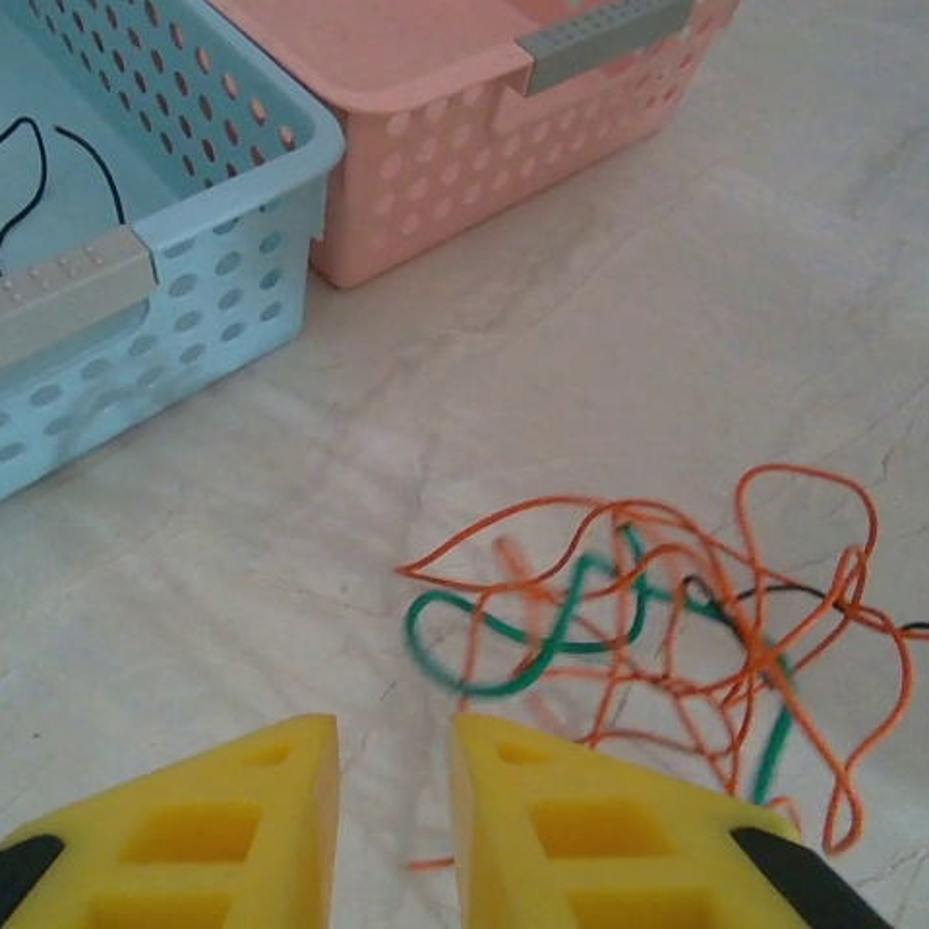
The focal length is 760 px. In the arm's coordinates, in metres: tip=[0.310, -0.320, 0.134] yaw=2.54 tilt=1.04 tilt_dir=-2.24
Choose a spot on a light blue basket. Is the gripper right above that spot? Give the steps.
Light blue basket: pixel (219, 153)
Going straight down, the gripper lands at: (340, 859)
Offset right in the picture ≈ -0.049 m
Offset up in the picture ≈ 0.202 m
Picture right, in the arm's axes = (cos(yaw), sin(yaw)) = (cos(2.54), sin(2.54)) = (-0.824, 0.566)
Picture up, in the arm's axes = (-sin(yaw), cos(yaw)) = (-0.566, -0.824)
Move = offset right × picture right + offset up × picture up = -0.049 × (-0.824, 0.566) + 0.202 × (-0.566, -0.824) = (-0.074, -0.194) m
Target = tip + move = (0.310, -0.320) + (-0.074, -0.194) = (0.236, -0.514) m
Length of the move = √((-0.074)² + (-0.194)²) = 0.208 m
Lined up (within 0.02 m)? 0.208 ≥ 0.02, so no
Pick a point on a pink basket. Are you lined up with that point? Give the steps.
Pink basket: pixel (469, 105)
Going straight down, the gripper lands at: (340, 859)
Offset right in the picture ≈ 0.030 m
Offset up in the picture ≈ 0.199 m
Picture right, in the arm's axes = (cos(yaw), sin(yaw)) = (cos(2.54), sin(2.54)) = (-0.824, 0.566)
Picture up, in the arm's axes = (-sin(yaw), cos(yaw)) = (-0.566, -0.824)
Move = offset right × picture right + offset up × picture up = 0.030 × (-0.824, 0.566) + 0.199 × (-0.566, -0.824) = (-0.137, -0.147) m
Target = tip + move = (0.310, -0.320) + (-0.137, -0.147) = (0.173, -0.467) m
Length of the move = √((-0.137)² + (-0.147)²) = 0.201 m
Lined up (within 0.02 m)? 0.201 ≥ 0.02, so no
